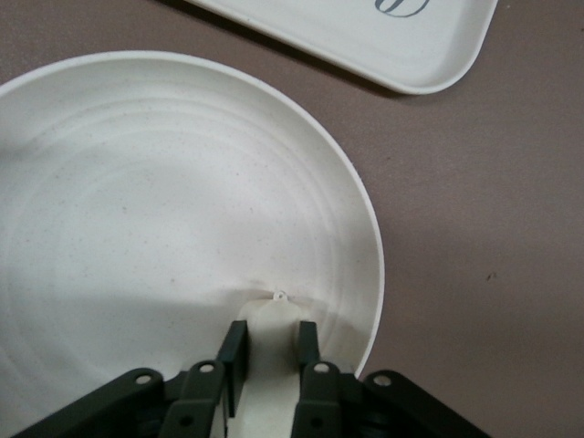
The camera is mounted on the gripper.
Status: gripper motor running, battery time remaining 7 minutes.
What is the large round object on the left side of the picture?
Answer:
A white plate
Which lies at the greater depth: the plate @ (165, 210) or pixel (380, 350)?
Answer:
pixel (380, 350)
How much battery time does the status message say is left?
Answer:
7 minutes
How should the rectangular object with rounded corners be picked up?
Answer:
Grip it gently by its raised rim and keep it level.
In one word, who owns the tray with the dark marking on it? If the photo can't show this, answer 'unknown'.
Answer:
Unknown
